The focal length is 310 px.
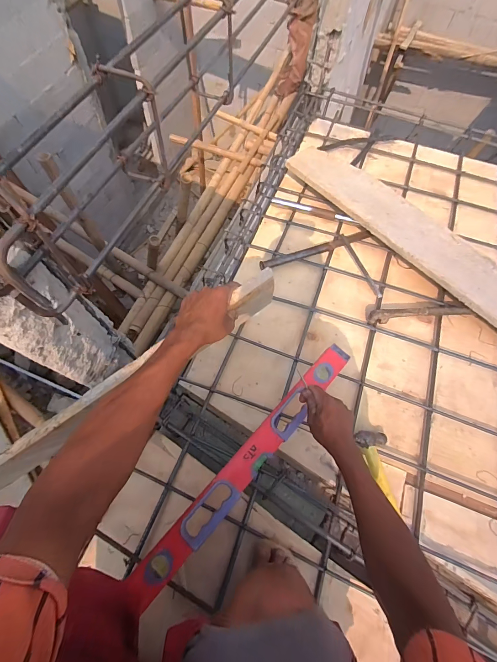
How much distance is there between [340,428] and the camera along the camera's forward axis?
50.9 centimetres

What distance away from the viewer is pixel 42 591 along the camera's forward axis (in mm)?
208

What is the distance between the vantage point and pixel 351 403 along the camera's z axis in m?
0.717

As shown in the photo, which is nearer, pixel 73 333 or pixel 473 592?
pixel 73 333

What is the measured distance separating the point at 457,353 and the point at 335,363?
0.371 meters

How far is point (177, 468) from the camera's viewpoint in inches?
25.17

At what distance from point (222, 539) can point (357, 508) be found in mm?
294

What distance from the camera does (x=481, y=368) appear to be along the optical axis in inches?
30.73

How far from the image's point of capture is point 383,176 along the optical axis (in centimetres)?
107.8

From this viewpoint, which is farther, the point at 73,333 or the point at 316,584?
the point at 316,584

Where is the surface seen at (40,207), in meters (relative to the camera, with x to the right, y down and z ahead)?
(-0.162, -0.097, 0.241)

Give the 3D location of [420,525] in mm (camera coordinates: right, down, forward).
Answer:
(344, 390, 620)

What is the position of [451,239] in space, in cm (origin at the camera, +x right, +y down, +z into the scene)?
(57.3, -25.9, 87.5)

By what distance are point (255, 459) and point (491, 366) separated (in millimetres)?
651

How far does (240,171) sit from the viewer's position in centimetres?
206.4

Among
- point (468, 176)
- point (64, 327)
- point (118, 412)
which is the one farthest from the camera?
point (468, 176)

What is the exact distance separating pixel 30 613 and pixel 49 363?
262mm

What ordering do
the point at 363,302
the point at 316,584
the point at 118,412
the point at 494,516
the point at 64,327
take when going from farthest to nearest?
the point at 363,302
the point at 494,516
the point at 316,584
the point at 64,327
the point at 118,412

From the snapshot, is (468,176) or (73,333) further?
(468,176)

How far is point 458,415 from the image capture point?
72.5 centimetres

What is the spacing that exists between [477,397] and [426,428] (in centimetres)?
17.2

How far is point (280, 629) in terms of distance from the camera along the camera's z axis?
224 mm

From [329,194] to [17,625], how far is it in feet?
3.197
